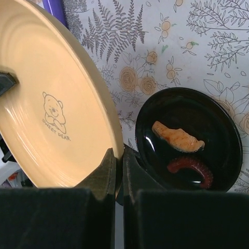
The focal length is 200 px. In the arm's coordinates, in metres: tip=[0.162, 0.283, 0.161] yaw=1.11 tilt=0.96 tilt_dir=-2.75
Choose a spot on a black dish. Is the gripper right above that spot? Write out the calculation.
Black dish: at (177, 111)
Spot straight below the gripper: (206, 119)
Offset right in the image ≈ -0.040 m
Offset up in the image ≈ 0.002 m
Image right, in the arm's axes = (cos(yaw), sin(yaw)) = (cos(1.11), sin(1.11)) = (0.445, 0.896)
Image up, in the arm's axes = (-sin(yaw), cos(yaw)) = (-0.896, 0.445)
Move = offset right * image right + offset up * image up = -0.040 * (0.445, 0.896) + 0.002 * (-0.896, 0.445) = (-0.020, -0.035) m
New position = tip + move = (0.162, 0.283) + (-0.020, -0.035) = (0.142, 0.248) m
Length of the move = sqrt((-0.020)^2 + (-0.035)^2) = 0.040 m
Lined up (within 0.02 m)? 0.040 >= 0.02, so no
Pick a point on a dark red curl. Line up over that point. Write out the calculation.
Dark red curl: at (189, 162)
Spot straight below the gripper: (206, 119)
Offset right in the image ≈ -0.011 m
Offset up in the image ≈ -0.057 m
Image right, in the arm's axes = (cos(yaw), sin(yaw)) = (cos(1.11), sin(1.11)) = (0.445, 0.896)
Image up, in the arm's axes = (-sin(yaw), cos(yaw)) = (-0.896, 0.445)
Move = offset right * image right + offset up * image up = -0.011 * (0.445, 0.896) + (-0.057) * (-0.896, 0.445) = (0.046, -0.035) m
New position = tip + move = (0.162, 0.283) + (0.046, -0.035) = (0.208, 0.248) m
Length of the move = sqrt(0.046^2 + (-0.035)^2) = 0.058 m
Lined up to begin with (within 0.02 m)? 0.058 >= 0.02, so no
